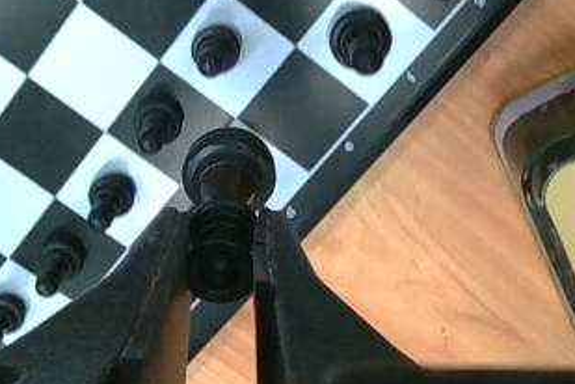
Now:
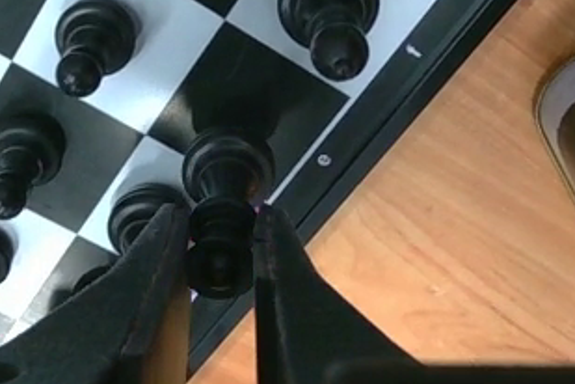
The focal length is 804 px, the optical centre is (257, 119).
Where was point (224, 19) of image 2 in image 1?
[295, 46]
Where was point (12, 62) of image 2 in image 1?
[159, 62]
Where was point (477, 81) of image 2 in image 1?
[453, 109]
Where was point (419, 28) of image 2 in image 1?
[415, 63]
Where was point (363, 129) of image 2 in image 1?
[376, 127]
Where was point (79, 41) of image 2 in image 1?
[205, 49]
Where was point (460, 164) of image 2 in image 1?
[439, 168]
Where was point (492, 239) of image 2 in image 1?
[459, 227]
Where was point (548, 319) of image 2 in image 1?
[498, 295]
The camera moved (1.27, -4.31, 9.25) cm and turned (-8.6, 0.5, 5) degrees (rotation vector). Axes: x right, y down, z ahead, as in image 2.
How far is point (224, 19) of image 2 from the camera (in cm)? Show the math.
Same point in image 1: (295, 46)
Lens distortion: small
Without the rotation = (295, 46) rotated by (8.6, -0.5, -5) degrees = (277, -81)
Parallax in y = -81 − 19 = -100 px
Pixels from centre = -81 − 119 = -200 px
Depth = (focal length × move down − pixels from centre × move ahead) ÷ parallax = (804 × (-4.31) − (-200) × 9.25) ÷ (-100) = (-3465.24 − (-1850)) ÷ (-100) = -1615.24 ÷ (-100) = 16.2 cm
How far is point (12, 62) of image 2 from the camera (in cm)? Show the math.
Same point in image 1: (159, 62)
Lens distortion: small
Without the rotation = (159, 62) rotated by (8.6, -0.5, -5) degrees = (140, -52)
Parallax in x = 140 − 12 = 128 px
Pixels from centre = 140 − 257 = -117 px
Depth = (focal length × move right − pixels from centre × move ahead) ÷ parallax = (804 × 1.27 − (-117) × 9.25) ÷ 128 = (1021.08 − (-1082.25)) ÷ 128 = 2103.33 ÷ 128 = 16.4 cm
